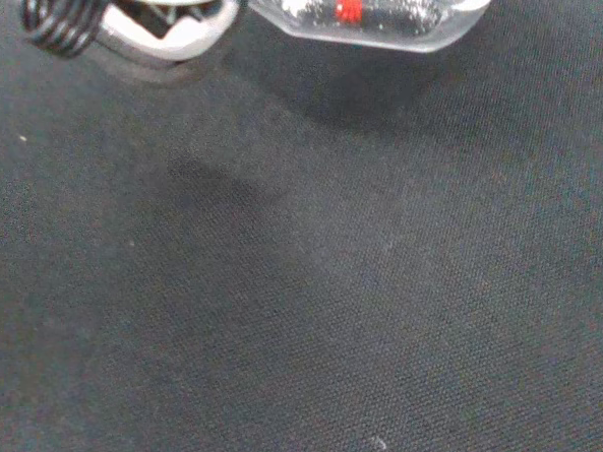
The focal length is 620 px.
How far back from the lens is the spot at (135, 448)?

Roughly 118 mm

Need the farther of the spot at (371, 64) and the spot at (503, 420) from the camera.

The spot at (371, 64)

Distance of the spot at (184, 299) from the lens?

Roughly 130 mm

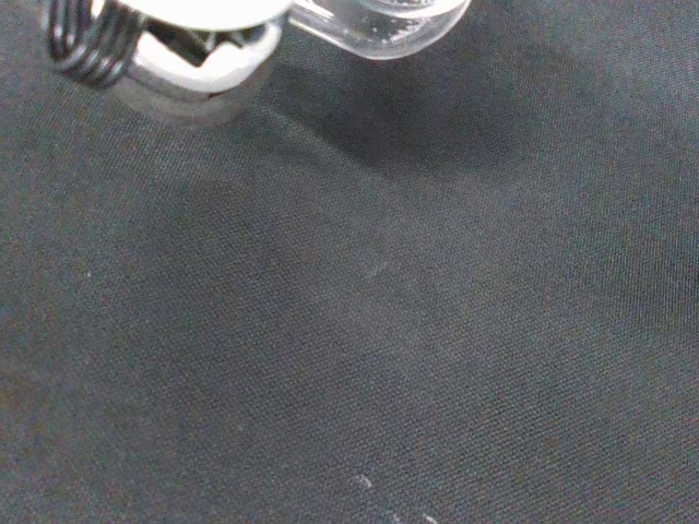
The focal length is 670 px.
How far back from the lens is the spot at (173, 261)?

Roughly 133 mm

Distance of the spot at (182, 395) from the lens?

Roughly 123 mm

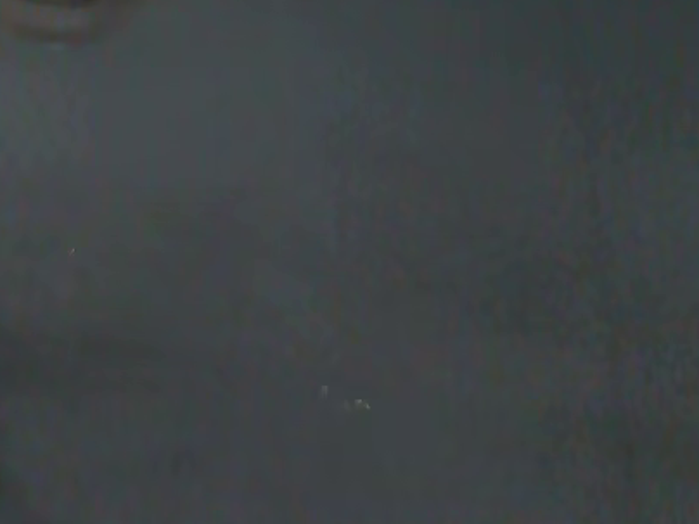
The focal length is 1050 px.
How far back from the lens is the spot at (128, 82)?

Roughly 415 mm

Distance of the spot at (173, 422) from the lens?

Roughly 339 mm

